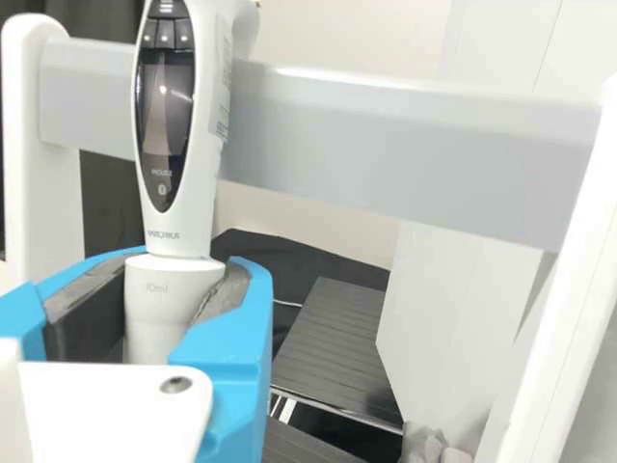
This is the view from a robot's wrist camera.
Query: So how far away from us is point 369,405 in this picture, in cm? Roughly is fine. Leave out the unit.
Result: 49
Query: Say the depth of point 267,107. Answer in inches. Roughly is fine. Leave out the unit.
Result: 7
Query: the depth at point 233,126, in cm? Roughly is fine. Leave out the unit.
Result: 18
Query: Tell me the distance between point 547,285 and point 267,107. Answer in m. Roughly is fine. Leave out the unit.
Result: 0.13
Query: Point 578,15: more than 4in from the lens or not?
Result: yes
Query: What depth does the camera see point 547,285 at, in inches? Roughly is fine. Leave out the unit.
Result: 6
